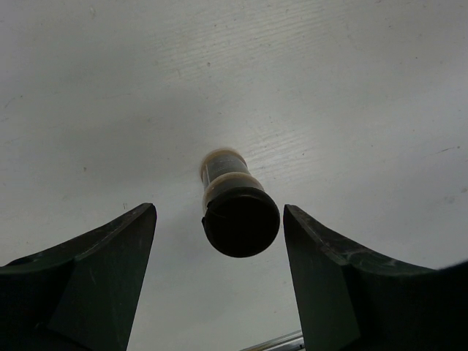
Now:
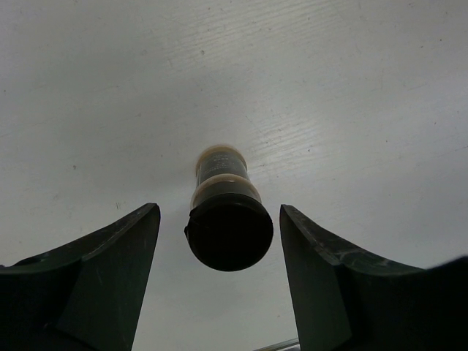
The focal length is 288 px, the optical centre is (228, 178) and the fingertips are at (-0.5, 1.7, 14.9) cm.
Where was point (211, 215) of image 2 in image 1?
[227, 206]
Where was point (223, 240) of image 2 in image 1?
[237, 228]
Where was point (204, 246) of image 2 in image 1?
[221, 234]
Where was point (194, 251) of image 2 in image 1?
[210, 240]
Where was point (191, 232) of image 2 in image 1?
[209, 222]
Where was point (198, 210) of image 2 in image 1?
[214, 202]
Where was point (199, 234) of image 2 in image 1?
[217, 223]
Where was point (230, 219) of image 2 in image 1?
[244, 210]
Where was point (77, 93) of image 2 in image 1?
[89, 100]
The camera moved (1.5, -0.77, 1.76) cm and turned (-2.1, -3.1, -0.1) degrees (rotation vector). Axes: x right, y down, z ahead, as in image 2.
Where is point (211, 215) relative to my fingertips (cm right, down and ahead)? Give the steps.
Same point in image 1: (227, 206)
Lens distortion: small
Corrected for the turn = (227, 206) rotated by (2.1, 3.1, 0.1) degrees = (243, 195)
Disparity in x = 243 - 211 = 32 px
Pixels from centre = 243 - 228 = 15 px
Depth = (focal length × move right - pixels from centre × move ahead) / disparity = (288 × 1.5 - 15 × 1.76) / 32 = (432 - 26.4) / 32 = 405.6 / 32 = 12.7 cm
Right of the camera = (x - centre x) × depth / focal length = (211 - 228) × 12.7 / 288 = -0.7 cm
Down from the camera = (y - centre y) × depth / focal length = (215 - 178) × 12.7 / 288 = 1.6 cm
Offset = (right, down, depth) - fingertips = (-0.7, 1.6, 12.7) - (-0.5, 1.7, 14.9) = (-0.2, -0.1, -2.2) cm
Would closing now pinch that exact spot? maybe
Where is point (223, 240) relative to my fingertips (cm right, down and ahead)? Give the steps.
Same point in image 1: (237, 228)
Lens distortion: small
Corrected for the turn = (237, 228) rotated by (2.1, 3.1, 0.1) degrees = (252, 217)
Disparity in x = 252 - 223 = 29 px
Pixels from centre = 252 - 228 = 24 px
Depth = (focal length × move right - pixels from centre × move ahead) / disparity = (288 × 1.5 - 24 × 1.76) / 29 = (432 - 42.24) / 29 = 389.76 / 29 = 13.4 cm
Right of the camera = (x - centre x) × depth / focal length = (223 - 228) × 13.4 / 288 = -0.2 cm
Down from the camera = (y - centre y) × depth / focal length = (240 - 178) × 13.4 / 288 = 2.9 cm
Offset = (right, down, depth) - fingertips = (-0.2, 2.9, 13.4) - (-0.5, 1.7, 14.9) = (0.3, 1.2, -1.5) cm
Would closing now pinch that exact spot? yes
